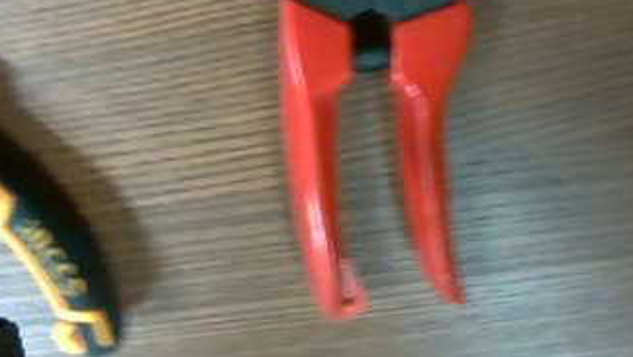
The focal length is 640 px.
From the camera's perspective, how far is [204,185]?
195 millimetres

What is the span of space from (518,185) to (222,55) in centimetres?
10.0

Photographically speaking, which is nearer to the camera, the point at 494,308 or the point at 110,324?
the point at 110,324

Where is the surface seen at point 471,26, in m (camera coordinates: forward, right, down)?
(0.166, 0.041, -0.041)

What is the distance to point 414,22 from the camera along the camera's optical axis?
0.163 meters

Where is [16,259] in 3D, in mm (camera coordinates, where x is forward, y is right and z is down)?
(202, -93, 25)

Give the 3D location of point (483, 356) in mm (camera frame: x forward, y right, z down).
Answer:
(225, 58, 61)

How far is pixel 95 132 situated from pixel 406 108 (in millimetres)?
90

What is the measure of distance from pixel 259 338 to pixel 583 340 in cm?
11.2

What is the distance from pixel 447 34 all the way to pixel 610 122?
0.216 ft

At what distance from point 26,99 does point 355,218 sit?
0.103 metres

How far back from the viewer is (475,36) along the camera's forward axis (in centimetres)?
18.0

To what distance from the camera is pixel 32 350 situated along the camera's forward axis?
21.6 centimetres

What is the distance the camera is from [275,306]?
0.213 meters

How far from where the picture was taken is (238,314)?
0.214 meters

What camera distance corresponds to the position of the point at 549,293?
0.216 meters

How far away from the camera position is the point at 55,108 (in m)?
0.183

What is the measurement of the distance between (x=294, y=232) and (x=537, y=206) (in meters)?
0.078

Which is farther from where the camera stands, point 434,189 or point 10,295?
point 10,295

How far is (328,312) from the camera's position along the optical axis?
215 mm
